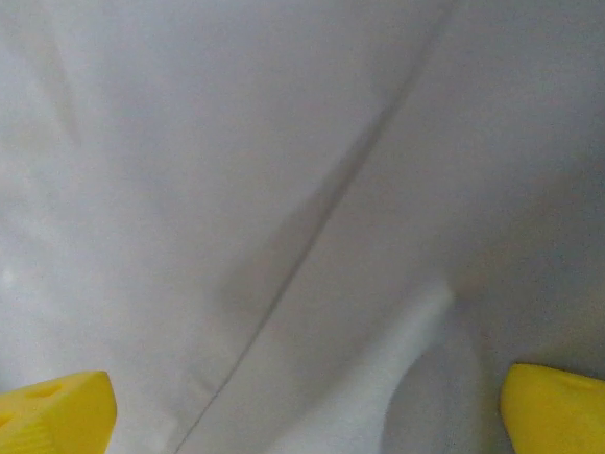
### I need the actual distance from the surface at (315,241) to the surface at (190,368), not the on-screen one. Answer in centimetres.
5.8 cm

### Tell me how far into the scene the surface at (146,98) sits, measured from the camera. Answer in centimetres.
12.3 cm

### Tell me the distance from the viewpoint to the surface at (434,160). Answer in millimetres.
95 mm

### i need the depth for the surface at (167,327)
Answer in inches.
5.0 in

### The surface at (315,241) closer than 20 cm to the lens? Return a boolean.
true

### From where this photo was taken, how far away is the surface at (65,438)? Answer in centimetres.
7.6 cm

